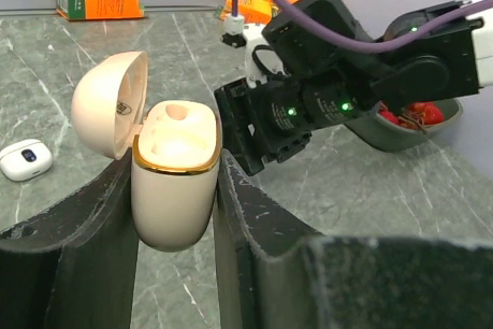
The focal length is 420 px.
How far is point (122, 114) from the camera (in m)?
0.129
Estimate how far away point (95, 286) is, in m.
0.074
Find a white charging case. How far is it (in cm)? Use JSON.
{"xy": [16, 162], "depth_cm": 44.8}
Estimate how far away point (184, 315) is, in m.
0.393
